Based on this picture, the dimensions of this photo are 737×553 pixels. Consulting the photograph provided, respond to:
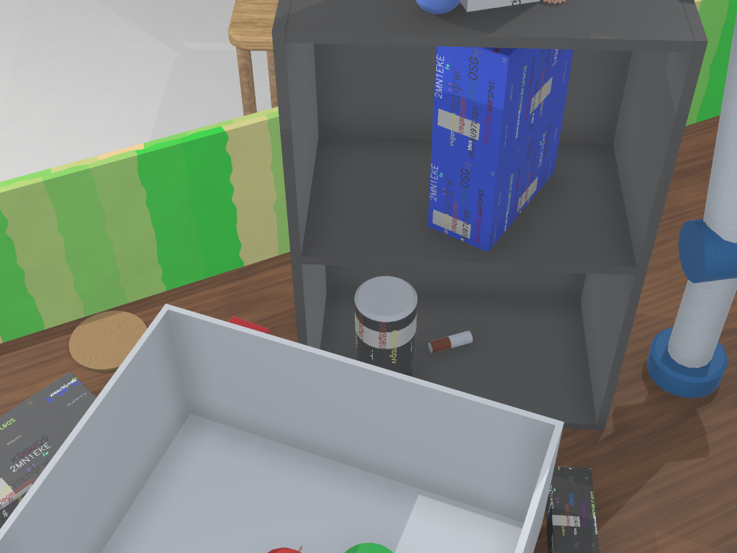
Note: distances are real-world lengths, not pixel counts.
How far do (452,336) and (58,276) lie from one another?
51.1cm

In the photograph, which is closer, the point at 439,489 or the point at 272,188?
the point at 439,489

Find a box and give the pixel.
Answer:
(493, 136)

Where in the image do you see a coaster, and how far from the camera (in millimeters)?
[105,340], 1181 millimeters

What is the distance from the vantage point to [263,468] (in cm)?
105.4

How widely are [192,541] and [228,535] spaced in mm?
35

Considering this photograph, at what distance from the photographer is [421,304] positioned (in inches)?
47.64

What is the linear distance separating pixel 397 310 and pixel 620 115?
29.9cm

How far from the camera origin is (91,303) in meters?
1.335

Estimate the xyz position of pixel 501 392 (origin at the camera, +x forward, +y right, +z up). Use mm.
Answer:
(1115, 147, -129)

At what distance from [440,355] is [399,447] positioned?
0.182m

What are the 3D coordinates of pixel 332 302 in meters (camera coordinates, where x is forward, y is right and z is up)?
(1.213, -0.043, -0.032)

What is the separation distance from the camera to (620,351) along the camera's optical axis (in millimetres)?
998

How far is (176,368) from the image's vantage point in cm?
104.1

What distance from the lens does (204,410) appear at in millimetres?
1090

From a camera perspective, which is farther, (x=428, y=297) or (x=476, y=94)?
(x=428, y=297)

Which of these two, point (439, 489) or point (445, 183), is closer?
point (445, 183)

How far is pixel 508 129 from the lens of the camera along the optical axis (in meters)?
0.847

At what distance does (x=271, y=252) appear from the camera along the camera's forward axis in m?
1.417
